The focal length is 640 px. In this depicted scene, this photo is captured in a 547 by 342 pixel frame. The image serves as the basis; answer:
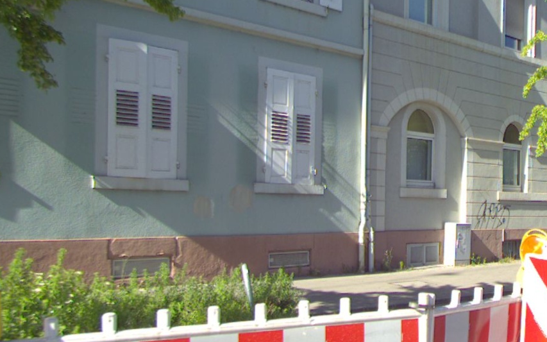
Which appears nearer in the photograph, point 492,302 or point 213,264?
point 492,302

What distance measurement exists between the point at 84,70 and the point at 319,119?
4.25 meters

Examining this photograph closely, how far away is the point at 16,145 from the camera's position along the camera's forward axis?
370 inches

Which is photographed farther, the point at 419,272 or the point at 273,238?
the point at 419,272

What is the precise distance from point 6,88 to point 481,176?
1020 centimetres

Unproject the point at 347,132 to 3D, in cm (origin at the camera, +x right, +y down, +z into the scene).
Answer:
(146, -74, 1259)

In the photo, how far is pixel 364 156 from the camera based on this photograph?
12.7 metres

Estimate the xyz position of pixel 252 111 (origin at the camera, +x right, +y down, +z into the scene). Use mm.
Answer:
(-332, -990, 11395)

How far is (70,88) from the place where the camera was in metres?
9.78

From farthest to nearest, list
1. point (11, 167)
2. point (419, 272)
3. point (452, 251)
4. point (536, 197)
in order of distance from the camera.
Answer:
point (536, 197) → point (452, 251) → point (419, 272) → point (11, 167)

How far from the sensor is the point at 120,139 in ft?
33.1

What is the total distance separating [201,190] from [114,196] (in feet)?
4.64

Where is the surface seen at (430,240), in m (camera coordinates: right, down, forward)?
(3.54, 1.51, 14.02)

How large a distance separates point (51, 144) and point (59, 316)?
4814 millimetres

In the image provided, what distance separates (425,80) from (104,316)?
10027 millimetres

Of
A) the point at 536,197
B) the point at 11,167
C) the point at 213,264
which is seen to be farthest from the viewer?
the point at 536,197

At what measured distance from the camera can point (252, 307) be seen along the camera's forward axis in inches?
258

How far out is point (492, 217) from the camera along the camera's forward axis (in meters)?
15.0

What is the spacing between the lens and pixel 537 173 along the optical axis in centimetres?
1615

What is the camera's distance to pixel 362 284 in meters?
10.9

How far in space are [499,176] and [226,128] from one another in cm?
765

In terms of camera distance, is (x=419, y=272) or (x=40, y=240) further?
(x=419, y=272)

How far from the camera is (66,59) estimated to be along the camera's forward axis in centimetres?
978
